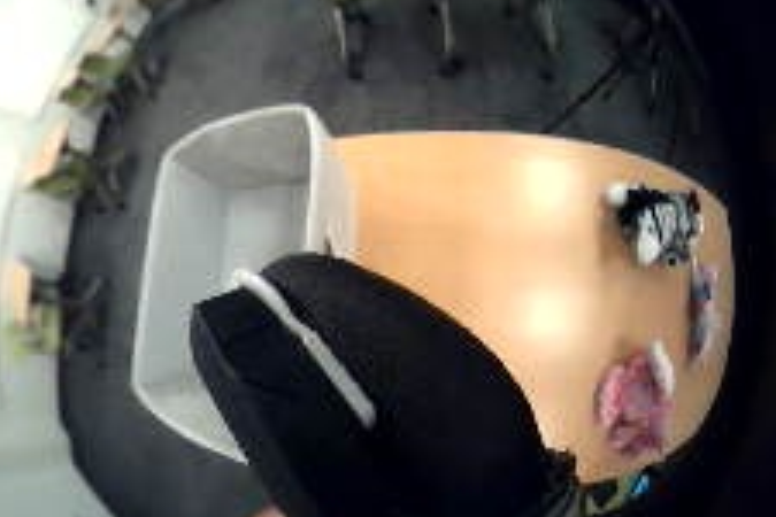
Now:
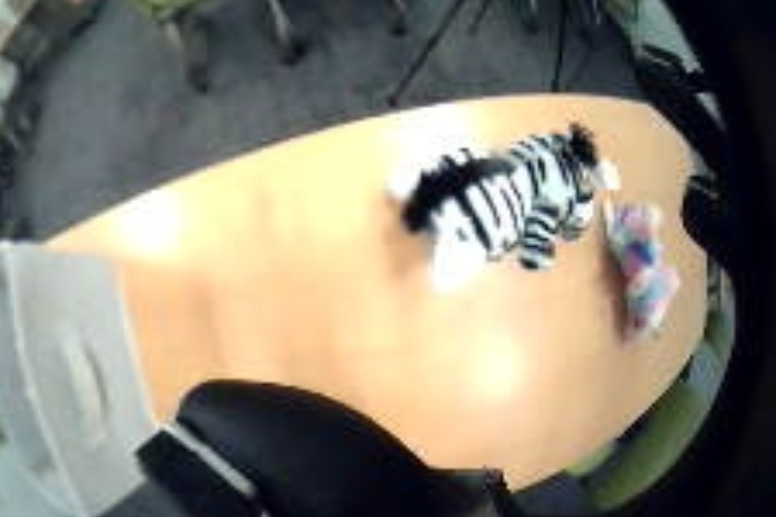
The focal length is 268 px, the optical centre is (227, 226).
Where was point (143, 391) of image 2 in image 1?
hidden
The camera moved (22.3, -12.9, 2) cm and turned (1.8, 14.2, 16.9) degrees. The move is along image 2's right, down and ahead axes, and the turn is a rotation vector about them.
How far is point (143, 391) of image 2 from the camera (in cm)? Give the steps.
Same point in image 1: hidden, so can't triangulate
Depth by eye ≈ 33.5 cm
